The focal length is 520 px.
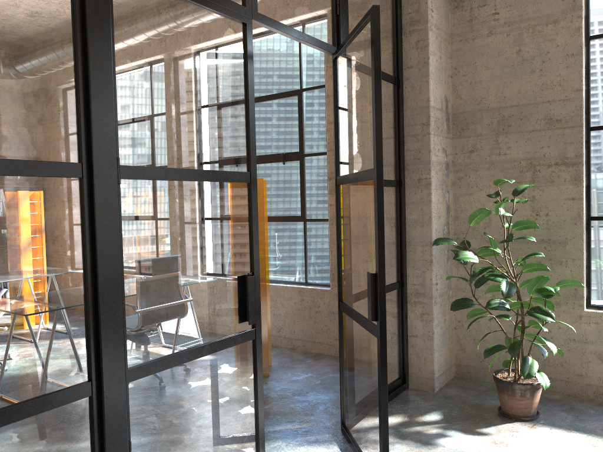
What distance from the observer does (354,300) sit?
2874mm

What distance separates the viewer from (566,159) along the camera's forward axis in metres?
3.67

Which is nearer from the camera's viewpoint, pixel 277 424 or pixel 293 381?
pixel 277 424

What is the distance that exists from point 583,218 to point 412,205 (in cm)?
117

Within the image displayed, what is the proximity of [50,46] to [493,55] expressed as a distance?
3.24 metres

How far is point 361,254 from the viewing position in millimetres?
2722

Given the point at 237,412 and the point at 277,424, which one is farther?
the point at 277,424

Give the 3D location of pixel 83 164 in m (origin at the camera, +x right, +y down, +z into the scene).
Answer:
(-0.74, -0.21, 1.78)

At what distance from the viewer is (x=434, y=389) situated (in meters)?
3.86

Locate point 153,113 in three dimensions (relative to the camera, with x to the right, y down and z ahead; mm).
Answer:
(-579, -438, 2041)

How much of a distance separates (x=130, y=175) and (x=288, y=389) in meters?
2.58

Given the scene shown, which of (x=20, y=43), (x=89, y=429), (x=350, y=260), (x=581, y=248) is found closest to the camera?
(x=20, y=43)

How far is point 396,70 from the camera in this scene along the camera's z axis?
3835 mm

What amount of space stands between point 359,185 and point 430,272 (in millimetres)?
1407

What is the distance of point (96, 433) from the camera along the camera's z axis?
1.82 meters

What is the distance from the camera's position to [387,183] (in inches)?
147

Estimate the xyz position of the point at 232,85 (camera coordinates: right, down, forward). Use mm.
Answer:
(-317, -649, 2414)

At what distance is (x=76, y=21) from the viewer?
176 cm

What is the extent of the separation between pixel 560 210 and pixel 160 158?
2912mm

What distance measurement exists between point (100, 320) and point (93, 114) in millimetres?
711

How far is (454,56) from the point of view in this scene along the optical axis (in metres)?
4.09

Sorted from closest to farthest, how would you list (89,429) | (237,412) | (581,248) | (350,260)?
(89,429), (237,412), (350,260), (581,248)

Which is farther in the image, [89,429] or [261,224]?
[261,224]
